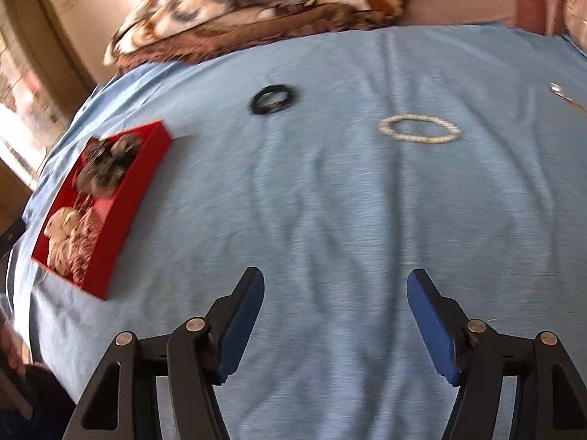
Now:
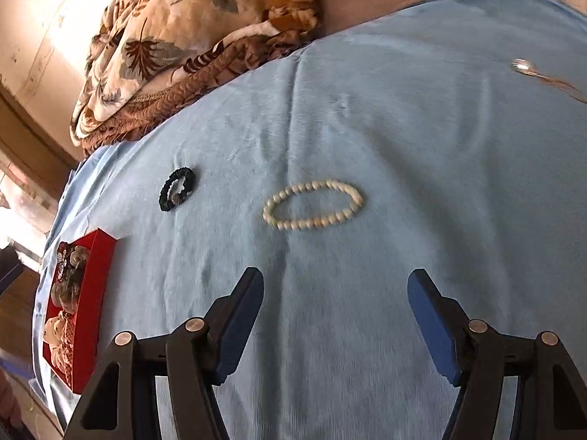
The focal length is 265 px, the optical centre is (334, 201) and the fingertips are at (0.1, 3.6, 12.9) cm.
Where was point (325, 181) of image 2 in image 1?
[429, 117]
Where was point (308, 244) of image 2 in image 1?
[421, 151]
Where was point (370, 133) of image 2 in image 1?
[460, 98]
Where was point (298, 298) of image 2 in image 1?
[418, 184]
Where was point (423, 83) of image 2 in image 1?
[492, 79]
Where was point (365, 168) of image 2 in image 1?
[460, 116]
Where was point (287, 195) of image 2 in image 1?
[400, 119]
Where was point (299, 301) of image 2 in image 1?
[419, 187]
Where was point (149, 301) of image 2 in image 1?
[230, 188]
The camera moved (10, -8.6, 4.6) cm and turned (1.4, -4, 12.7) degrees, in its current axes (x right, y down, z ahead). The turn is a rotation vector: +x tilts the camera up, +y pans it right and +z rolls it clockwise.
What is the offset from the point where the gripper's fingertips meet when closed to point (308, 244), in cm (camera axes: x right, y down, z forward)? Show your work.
Match in image 1: (421, 151)
Lens distortion: small
With the camera's turn undone = (421, 151) rotated by (-1.4, 4, -12.7) degrees = (429, 136)
Disparity in x = 429 - 308 = 121 px
Pixels from centre = 429 - 334 = 95 px
Depth = (focal length · move right - pixels from centre · move ahead) / disparity = (265 · 10 - 95 · 4.6) / 121 = (2650 - 437) / 121 = 2213 / 121 = 18.3 cm
Right of the camera = (x - centre x) · depth / focal length = (308 - 334) · 18.3 / 265 = -1.8 cm
Down from the camera = (y - centre y) · depth / focal length = (244 - 201) · 18.3 / 265 = 3.0 cm
Offset = (right, down, depth) - fingertips = (-1.8, 3.0, 18.3) - (0.1, 3.6, 12.9) = (-1.9, -0.6, 5.4) cm
Would closing now pinch that exact spot? no
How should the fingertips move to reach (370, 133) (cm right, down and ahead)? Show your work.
Match in image 1: (460, 98)
Lens distortion: too large to triangulate
Depth by eye ≈ 20.5 cm
Right of the camera ≈ 2.9 cm
Down from the camera ≈ -5.4 cm
Offset = (right, down, depth) - fingertips = (2.9, -5.4, 20.5) - (0.1, 3.6, 12.9) = (2.8, -9.0, 7.6) cm
Would closing now pinch that exact spot? no
